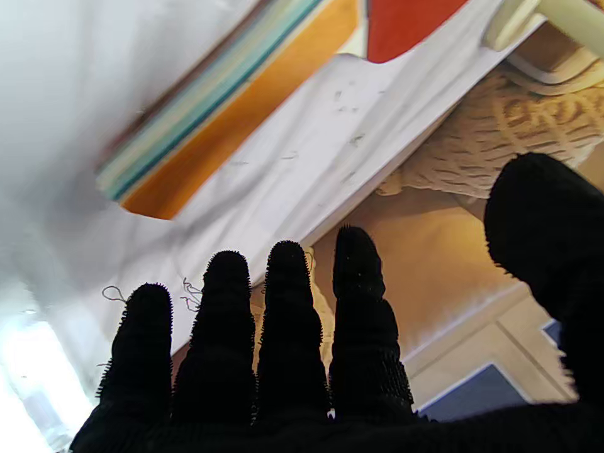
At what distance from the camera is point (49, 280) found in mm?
131

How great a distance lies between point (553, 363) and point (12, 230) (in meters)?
0.52

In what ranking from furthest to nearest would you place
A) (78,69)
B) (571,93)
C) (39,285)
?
(571,93)
(39,285)
(78,69)

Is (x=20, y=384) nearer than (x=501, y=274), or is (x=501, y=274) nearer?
(x=20, y=384)

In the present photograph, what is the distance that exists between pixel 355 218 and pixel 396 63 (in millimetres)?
322

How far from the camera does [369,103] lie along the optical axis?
216mm

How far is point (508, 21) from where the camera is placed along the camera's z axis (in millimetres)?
245

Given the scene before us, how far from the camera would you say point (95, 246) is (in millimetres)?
135

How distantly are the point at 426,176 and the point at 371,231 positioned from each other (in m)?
0.11

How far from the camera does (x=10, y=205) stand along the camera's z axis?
0.09 meters

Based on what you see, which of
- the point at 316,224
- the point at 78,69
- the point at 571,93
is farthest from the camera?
the point at 571,93

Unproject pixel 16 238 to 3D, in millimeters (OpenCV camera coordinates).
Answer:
(-90, 4, 103)

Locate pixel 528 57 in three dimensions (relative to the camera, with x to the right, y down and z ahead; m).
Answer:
(0.293, -0.219, 0.459)

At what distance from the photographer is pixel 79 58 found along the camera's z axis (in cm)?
7.6

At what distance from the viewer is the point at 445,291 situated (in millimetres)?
462

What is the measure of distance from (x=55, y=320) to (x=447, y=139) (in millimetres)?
477

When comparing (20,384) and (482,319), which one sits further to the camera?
(482,319)

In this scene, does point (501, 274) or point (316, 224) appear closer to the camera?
point (316, 224)

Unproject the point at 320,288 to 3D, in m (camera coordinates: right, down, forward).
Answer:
(0.027, 0.092, 0.515)

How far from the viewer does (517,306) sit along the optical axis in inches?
17.06

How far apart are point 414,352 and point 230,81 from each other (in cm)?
46.4

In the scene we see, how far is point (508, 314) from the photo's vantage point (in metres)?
0.44

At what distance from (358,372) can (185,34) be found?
0.10 m
